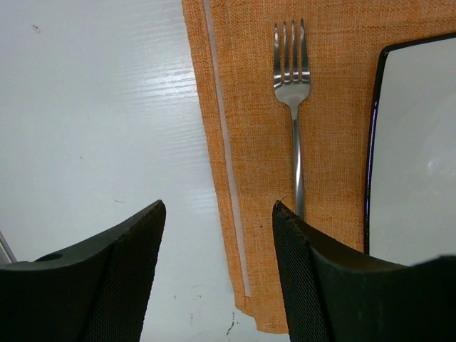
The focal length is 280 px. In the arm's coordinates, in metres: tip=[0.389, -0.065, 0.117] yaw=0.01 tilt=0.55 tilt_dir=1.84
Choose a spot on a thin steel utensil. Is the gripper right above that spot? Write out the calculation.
Thin steel utensil: at (292, 82)
Going straight down, the gripper lands at: (238, 156)
Gap right in the picture ~ 0.039 m
Gap up in the picture ~ 0.060 m
Picture right, in the arm's axes = (cos(yaw), sin(yaw)) = (cos(0.01), sin(0.01)) = (1.000, 0.010)
Picture up, in the arm's axes = (-sin(yaw), cos(yaw)) = (-0.010, 1.000)
Move = gap right * picture right + gap up * picture up = 0.039 * (1.000, 0.010) + 0.060 * (-0.010, 1.000) = (0.038, 0.060) m
Target = tip + move = (0.389, -0.065) + (0.038, 0.060) = (0.427, -0.005) m
Distance to move = sqrt(0.038**2 + 0.060**2) = 0.071 m
Lined up (within 0.02 m)? 0.071 >= 0.02, so no
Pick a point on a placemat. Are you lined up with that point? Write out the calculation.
Placemat: at (347, 32)
Going straight down, the gripper lands at: (238, 156)
Gap right in the picture ~ 0.072 m
Gap up in the picture ~ 0.092 m
Picture right, in the arm's axes = (cos(yaw), sin(yaw)) = (cos(0.01), sin(0.01)) = (1.000, 0.010)
Picture up, in the arm's axes = (-sin(yaw), cos(yaw)) = (-0.010, 1.000)
Move = gap right * picture right + gap up * picture up = 0.072 * (1.000, 0.010) + 0.092 * (-0.010, 1.000) = (0.071, 0.093) m
Target = tip + move = (0.389, -0.065) + (0.071, 0.093) = (0.460, 0.028) m
Distance to move = sqrt(0.071**2 + 0.093**2) = 0.117 m
Lined up (within 0.02 m)? 0.117 >= 0.02, so no
